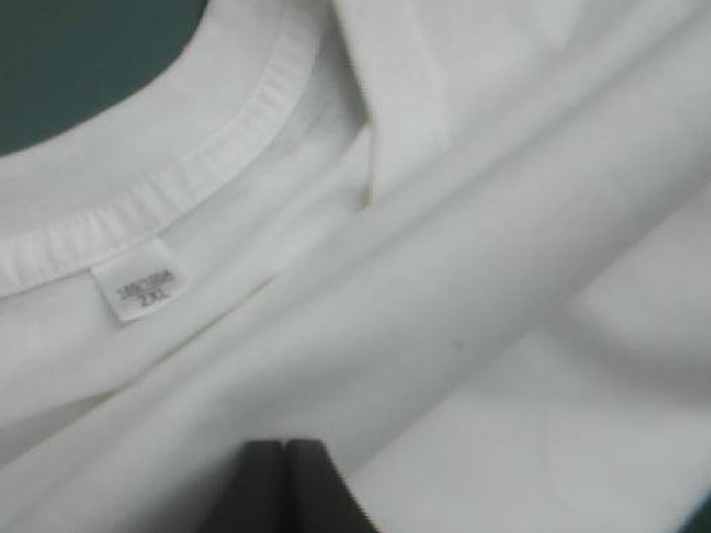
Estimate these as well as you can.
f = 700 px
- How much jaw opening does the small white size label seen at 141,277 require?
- 15 millimeters.
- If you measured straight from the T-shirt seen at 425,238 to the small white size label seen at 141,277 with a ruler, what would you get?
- 58 millimeters.
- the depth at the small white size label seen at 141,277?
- 135 millimeters.
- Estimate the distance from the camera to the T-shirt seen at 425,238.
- 145 millimeters.
